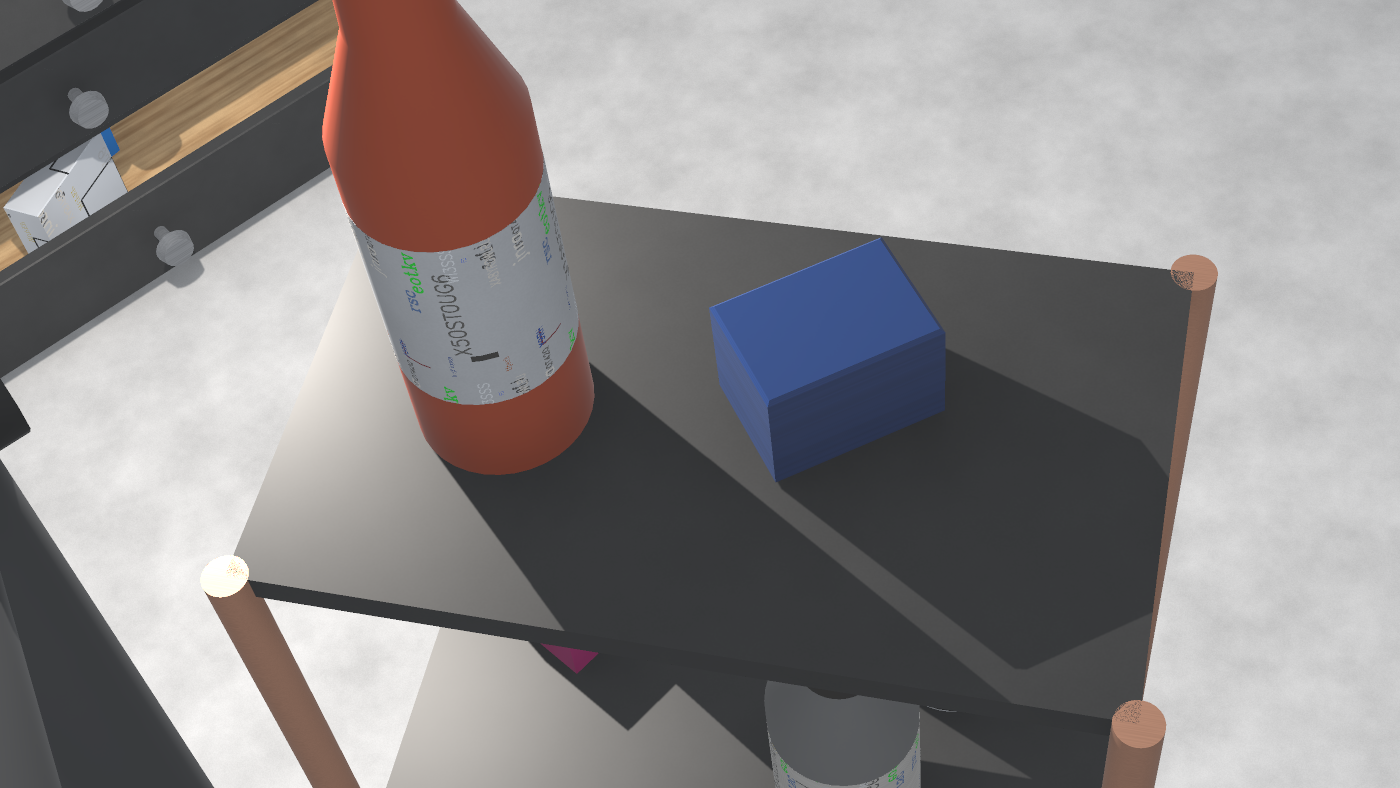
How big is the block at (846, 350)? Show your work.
Actual size ~ 7.3 cm
Edge pixels: (729, 400), (932, 314)
Size in pixels = sqrt((932 - 729)**2 + (400 - 314)**2) = 220 px
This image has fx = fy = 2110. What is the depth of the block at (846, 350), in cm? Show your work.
Distance = focal length * actual size / size in pixels = 2110 * 7.3 / 220 = 70.0 cm
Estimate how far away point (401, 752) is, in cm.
87.3
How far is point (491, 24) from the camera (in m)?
1.74
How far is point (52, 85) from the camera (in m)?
1.50
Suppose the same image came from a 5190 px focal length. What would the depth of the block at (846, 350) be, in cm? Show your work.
Distance = focal length * actual size / size in pixels = 5190 * 7.3 / 220 = 172.2 cm
